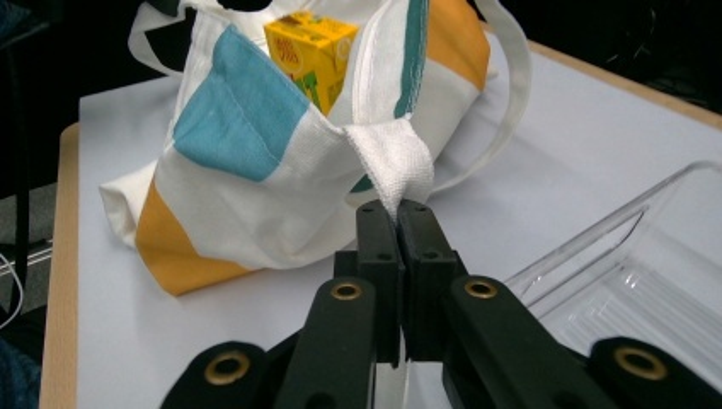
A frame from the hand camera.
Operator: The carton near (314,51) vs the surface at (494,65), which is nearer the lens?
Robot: the carton near (314,51)
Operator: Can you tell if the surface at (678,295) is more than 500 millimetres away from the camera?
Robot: no
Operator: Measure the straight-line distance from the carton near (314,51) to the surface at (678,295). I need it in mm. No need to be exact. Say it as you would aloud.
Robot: two hundred sixty-eight millimetres
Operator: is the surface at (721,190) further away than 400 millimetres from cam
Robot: no
